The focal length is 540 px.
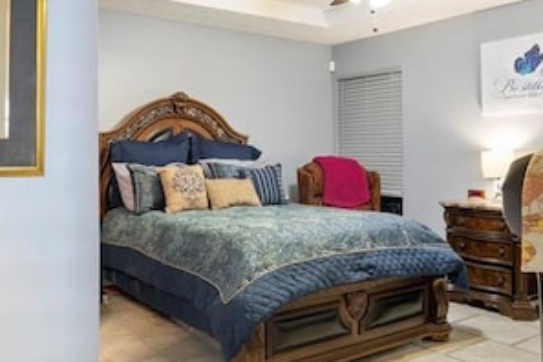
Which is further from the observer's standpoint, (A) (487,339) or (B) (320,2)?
(B) (320,2)

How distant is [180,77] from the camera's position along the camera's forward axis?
5.02m

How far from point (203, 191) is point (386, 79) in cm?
259

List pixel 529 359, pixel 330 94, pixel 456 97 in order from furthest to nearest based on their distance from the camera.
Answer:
1. pixel 330 94
2. pixel 456 97
3. pixel 529 359

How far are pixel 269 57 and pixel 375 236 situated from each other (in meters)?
3.05

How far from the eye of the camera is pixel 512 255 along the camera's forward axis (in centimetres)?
401

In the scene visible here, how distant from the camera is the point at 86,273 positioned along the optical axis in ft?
5.46

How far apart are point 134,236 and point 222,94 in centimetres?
206

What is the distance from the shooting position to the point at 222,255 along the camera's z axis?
2.85 meters

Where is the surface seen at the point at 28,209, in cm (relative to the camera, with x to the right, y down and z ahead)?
(-72, 8, 154)

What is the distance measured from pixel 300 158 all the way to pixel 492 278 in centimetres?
246

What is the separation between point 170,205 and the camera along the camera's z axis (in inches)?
155

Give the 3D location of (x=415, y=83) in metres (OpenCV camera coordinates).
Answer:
(1.42, -0.98, 5.34)

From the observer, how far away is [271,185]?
4.64m

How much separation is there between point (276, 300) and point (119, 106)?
2737 millimetres

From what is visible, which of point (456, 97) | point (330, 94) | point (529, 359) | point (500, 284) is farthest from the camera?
point (330, 94)

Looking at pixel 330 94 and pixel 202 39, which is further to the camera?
pixel 330 94

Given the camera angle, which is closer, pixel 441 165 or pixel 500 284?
pixel 500 284

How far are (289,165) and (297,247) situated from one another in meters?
3.11

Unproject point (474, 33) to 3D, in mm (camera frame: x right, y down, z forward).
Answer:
(1806, -1334, 4830)

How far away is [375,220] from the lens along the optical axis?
3.42 metres

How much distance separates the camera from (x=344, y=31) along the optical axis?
5.52m

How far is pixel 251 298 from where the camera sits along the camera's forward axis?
2.58m
